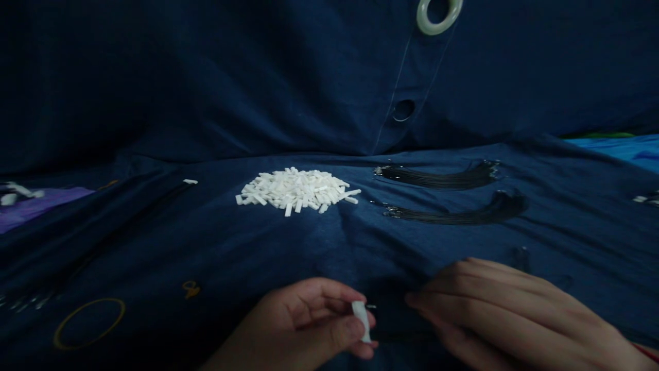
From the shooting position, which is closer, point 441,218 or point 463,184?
point 441,218

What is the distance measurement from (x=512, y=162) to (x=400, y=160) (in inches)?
10.63

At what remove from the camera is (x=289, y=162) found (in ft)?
1.34

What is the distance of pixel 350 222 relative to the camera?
10.12 inches

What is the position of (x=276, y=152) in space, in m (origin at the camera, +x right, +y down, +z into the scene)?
(-0.115, -0.118, 0.417)

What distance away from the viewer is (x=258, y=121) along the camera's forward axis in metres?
0.35

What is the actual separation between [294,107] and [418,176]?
1.093 feet

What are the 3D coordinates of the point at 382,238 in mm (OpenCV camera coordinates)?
(87, 96, 231)

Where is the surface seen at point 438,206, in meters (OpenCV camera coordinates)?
(0.204, 0.045, 0.284)

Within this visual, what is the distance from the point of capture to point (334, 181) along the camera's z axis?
1.095 ft

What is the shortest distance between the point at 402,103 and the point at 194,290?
20.09 inches

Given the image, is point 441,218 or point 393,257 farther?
point 441,218

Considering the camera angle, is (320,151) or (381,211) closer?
(381,211)

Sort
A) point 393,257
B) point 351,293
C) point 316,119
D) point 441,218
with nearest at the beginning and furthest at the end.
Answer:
point 351,293
point 393,257
point 441,218
point 316,119

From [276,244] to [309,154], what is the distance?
290 mm

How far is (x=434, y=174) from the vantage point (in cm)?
38.3

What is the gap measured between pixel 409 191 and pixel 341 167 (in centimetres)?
16.6

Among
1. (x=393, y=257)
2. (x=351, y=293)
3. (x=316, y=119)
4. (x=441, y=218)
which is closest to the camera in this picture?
(x=351, y=293)

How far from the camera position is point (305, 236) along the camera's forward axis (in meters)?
0.24

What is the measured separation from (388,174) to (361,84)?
0.791 feet

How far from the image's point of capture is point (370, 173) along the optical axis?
0.39m

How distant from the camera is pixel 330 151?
0.41 metres

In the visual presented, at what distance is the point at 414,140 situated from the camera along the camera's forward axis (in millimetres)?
414
